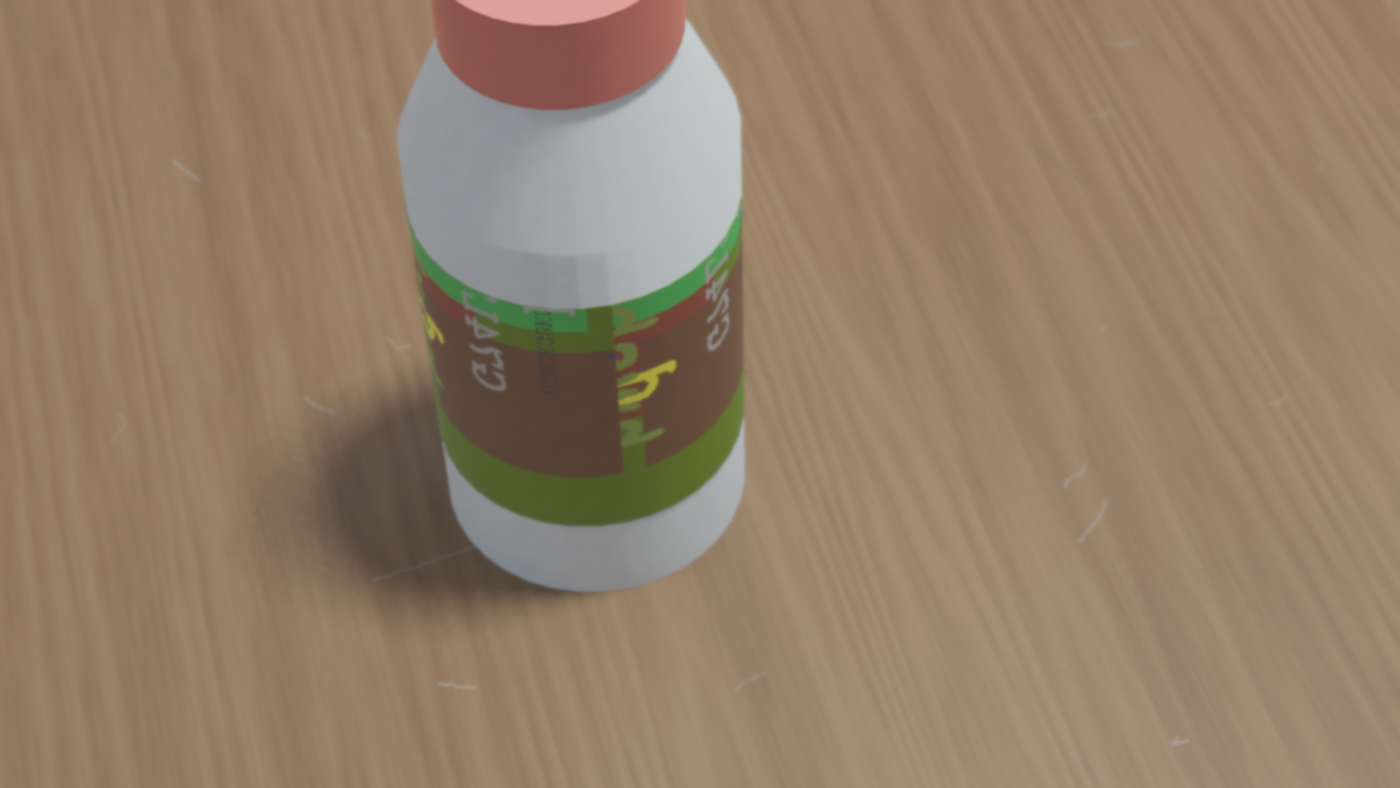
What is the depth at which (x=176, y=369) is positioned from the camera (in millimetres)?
386

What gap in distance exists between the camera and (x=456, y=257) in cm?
31.3

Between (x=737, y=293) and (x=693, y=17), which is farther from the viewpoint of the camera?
(x=693, y=17)

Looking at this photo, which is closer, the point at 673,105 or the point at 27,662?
the point at 673,105

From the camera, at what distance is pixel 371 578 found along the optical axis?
0.360 meters

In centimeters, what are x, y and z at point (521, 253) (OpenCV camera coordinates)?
(-2.1, -1.7, 30.6)

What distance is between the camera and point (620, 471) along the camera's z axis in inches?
13.30

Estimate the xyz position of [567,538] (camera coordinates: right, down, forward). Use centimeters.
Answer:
(-1.8, 2.0, 34.9)

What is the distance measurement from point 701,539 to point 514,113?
83mm

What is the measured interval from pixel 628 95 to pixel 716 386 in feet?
0.173

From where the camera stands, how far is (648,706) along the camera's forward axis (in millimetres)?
345

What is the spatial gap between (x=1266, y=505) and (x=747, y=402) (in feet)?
0.250

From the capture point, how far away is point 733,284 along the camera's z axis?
1.084 ft

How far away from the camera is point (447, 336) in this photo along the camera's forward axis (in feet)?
1.078

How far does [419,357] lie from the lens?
38.6 centimetres

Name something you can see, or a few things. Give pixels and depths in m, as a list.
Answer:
- bottle [580,283]: 0.310 m

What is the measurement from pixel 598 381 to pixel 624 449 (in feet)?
0.048
